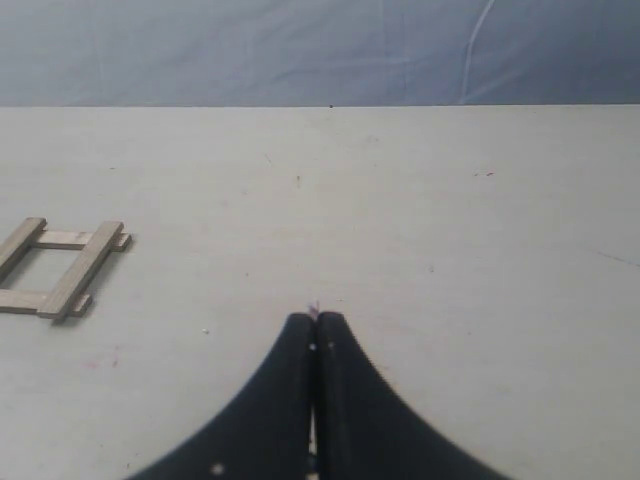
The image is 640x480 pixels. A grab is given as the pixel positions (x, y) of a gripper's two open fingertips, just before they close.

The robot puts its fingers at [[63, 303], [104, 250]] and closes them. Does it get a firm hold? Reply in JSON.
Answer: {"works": false, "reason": "too_narrow"}

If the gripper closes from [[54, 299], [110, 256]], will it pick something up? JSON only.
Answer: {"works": false, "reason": "too_narrow"}

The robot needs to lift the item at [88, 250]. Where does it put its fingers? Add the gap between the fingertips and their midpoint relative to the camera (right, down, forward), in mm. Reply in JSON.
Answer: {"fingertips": [[60, 273], [112, 273]], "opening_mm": 43, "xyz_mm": [-189, 44, 403]}

